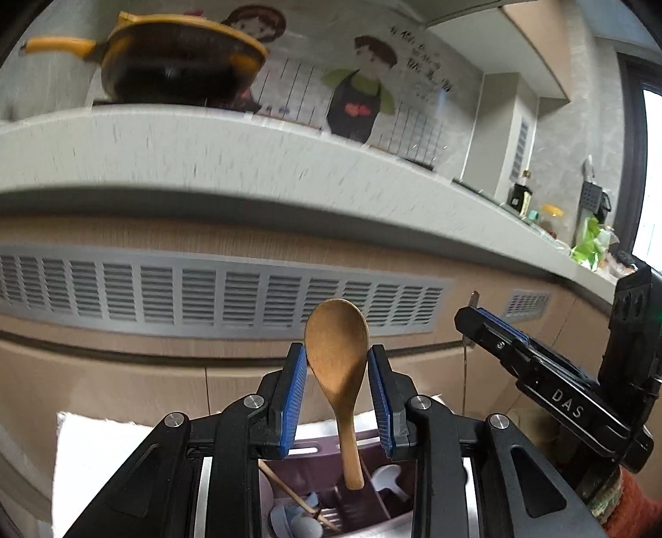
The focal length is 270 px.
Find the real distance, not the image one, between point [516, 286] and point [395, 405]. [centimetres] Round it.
From point [516, 286] to point [395, 405] it is 48cm.
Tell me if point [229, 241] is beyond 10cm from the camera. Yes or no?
yes
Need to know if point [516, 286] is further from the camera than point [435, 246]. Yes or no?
yes
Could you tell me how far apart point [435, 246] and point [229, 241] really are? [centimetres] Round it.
Between point [435, 246] and point [229, 241], the distance is 22cm.
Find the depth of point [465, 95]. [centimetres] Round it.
Point [465, 95] lies at roughly 83cm from the camera.
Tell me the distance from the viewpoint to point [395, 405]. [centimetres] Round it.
The camera sees point [395, 405] at a depth of 8cm.
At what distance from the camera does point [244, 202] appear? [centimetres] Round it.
Relative to the camera, point [244, 202] sits at a depth of 20cm.
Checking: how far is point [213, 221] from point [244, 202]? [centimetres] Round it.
The distance of point [213, 221] from point [244, 202] is about 3cm.
